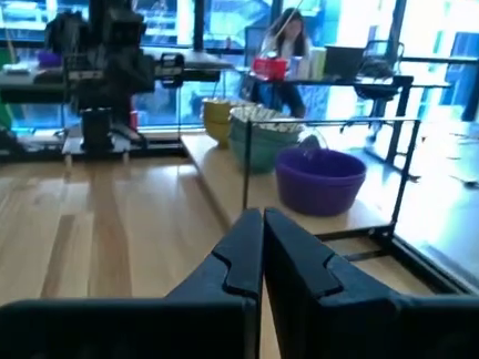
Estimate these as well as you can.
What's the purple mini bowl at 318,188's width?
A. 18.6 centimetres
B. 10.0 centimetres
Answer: B. 10.0 centimetres
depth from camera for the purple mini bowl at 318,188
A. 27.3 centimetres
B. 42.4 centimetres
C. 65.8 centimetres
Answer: B. 42.4 centimetres
